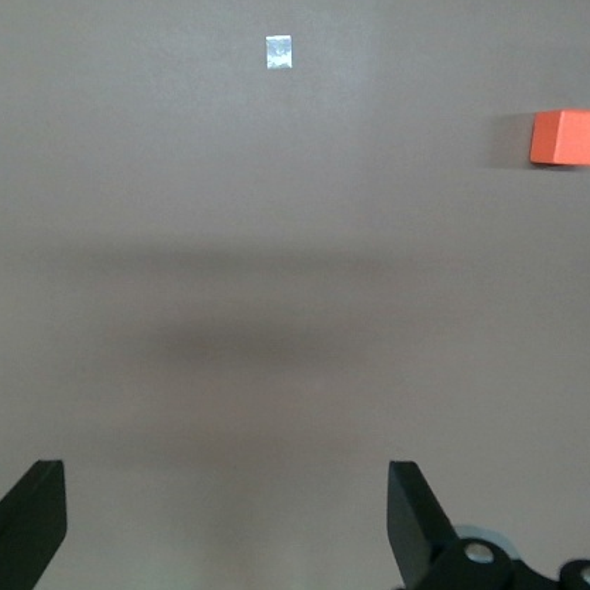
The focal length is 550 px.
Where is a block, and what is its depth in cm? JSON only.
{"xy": [568, 137], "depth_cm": 50.5}
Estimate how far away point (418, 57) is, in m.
0.53
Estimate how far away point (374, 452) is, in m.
0.63
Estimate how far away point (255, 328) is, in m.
0.59
